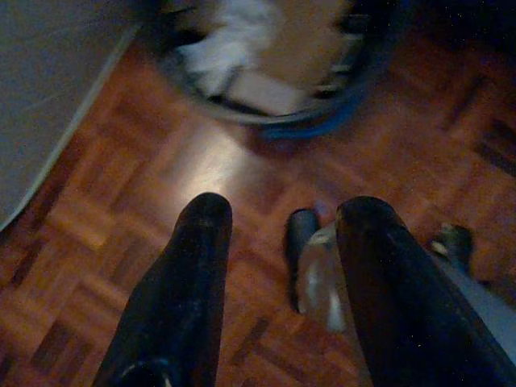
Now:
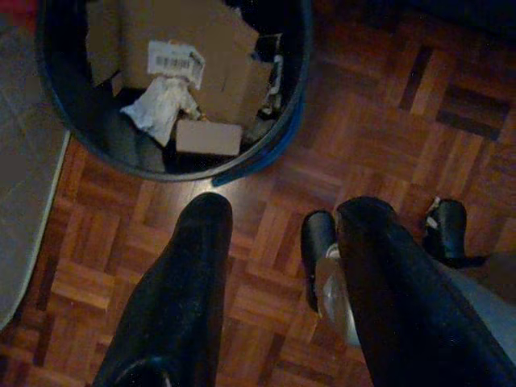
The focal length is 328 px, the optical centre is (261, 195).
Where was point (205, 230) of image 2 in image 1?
on the gripper
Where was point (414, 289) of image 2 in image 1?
on the gripper
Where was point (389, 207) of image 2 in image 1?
on the gripper
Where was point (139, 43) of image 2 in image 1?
out of view
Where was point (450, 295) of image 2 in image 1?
on the gripper
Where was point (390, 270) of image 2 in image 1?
on the gripper
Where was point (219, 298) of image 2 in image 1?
on the gripper
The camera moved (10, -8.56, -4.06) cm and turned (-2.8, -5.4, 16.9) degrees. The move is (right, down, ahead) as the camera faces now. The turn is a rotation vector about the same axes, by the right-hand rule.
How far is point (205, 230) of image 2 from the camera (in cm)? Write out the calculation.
Same point in image 1: it moves with the camera, so can't triangulate
Estimated depth ≈ 7.8 cm
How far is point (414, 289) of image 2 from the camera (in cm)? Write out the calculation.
Same point in image 1: it moves with the camera, so can't triangulate
Estimated depth ≈ 6.3 cm
